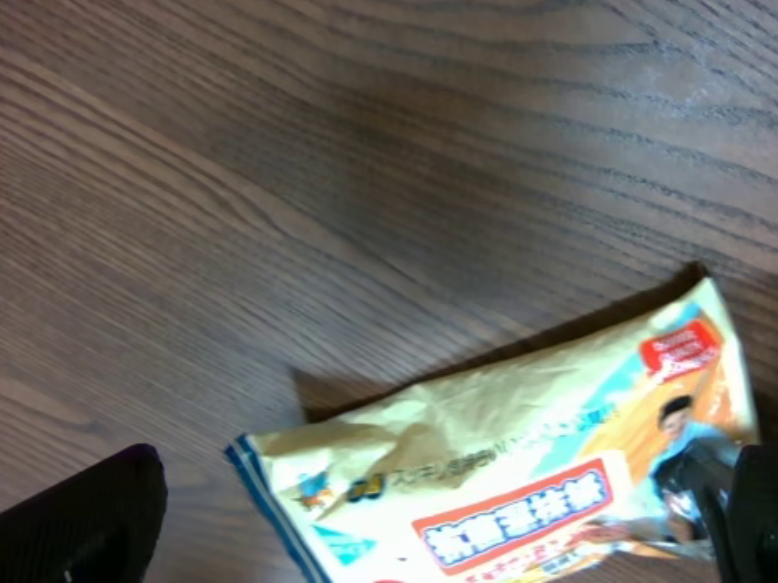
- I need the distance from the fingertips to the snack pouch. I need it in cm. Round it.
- 15 centimeters
